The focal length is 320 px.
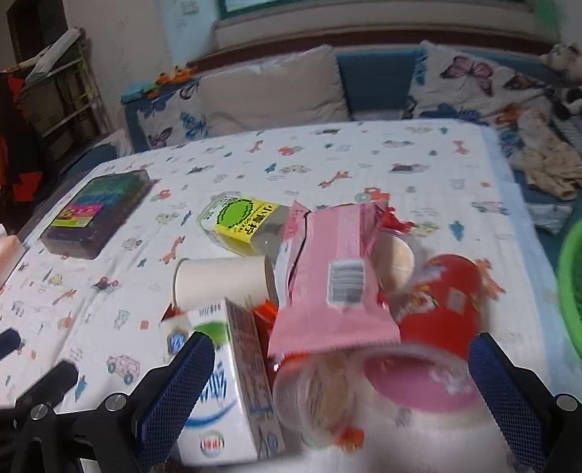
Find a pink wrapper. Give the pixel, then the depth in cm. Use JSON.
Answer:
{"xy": [333, 290], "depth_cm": 18.1}

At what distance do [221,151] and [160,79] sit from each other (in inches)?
46.87

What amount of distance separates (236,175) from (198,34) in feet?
5.59

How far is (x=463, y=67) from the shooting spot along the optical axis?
92.5 cm

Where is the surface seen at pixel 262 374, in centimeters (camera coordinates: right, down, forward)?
(-2.2, 9.5, 20.4)

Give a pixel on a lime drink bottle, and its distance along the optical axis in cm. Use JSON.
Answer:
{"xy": [241, 223], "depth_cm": 31.7}

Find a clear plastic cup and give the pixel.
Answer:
[318,398]

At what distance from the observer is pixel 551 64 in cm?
82.4

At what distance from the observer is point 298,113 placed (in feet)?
3.84

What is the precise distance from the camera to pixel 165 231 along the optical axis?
0.45m

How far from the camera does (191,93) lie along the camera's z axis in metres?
1.29

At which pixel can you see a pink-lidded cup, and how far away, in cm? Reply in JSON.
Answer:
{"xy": [415, 377], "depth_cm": 20.3}

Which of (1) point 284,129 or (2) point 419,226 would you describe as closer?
(2) point 419,226

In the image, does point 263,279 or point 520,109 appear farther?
point 520,109

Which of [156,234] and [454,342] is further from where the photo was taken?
[156,234]

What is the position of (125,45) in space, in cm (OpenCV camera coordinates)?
(-102.6, -111.2, 142.5)

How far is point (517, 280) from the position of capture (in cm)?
24.2

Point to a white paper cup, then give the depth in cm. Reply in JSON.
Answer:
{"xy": [221, 282], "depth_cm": 25.7}

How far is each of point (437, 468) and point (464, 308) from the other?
0.11 meters

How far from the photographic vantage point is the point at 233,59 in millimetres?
1506

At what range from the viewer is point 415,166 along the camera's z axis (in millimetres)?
427

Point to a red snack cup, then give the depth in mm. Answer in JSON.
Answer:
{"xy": [446, 300], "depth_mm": 174}

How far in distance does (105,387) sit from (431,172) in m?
0.49
